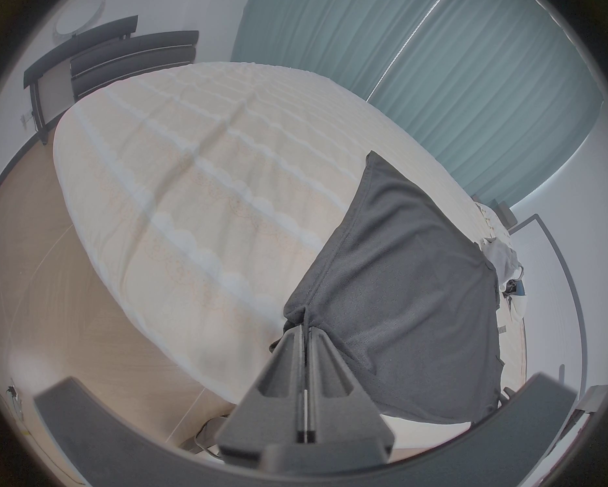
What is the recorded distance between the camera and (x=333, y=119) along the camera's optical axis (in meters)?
0.377

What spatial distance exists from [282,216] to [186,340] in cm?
13.6

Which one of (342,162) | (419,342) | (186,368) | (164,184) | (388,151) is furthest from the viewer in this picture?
(388,151)

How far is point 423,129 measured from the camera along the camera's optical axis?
1083mm

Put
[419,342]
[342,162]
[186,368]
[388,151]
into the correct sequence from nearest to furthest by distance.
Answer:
[186,368], [419,342], [342,162], [388,151]

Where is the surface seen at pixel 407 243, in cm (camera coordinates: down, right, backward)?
(0.0, 15.0, -22.2)

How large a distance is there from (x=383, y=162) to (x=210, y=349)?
405 millimetres

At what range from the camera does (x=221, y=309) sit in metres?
0.111

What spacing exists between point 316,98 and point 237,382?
67.4 cm

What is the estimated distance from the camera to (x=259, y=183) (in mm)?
177

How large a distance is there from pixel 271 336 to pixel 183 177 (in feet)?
0.557

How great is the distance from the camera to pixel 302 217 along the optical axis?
0.178 m

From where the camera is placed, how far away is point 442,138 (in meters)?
1.043

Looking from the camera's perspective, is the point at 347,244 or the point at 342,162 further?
the point at 342,162

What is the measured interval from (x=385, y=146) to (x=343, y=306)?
505 millimetres

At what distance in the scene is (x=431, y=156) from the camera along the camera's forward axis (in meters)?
0.872

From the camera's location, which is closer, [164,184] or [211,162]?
[164,184]

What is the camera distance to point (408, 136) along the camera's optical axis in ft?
2.732

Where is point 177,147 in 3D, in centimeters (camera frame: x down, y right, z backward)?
(-11.2, -14.7, -15.3)

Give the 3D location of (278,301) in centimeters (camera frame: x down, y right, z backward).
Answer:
(4.6, -2.0, -12.9)

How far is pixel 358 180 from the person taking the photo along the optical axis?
26.0cm

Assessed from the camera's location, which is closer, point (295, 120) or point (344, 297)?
point (344, 297)

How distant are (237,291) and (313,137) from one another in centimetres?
28.5
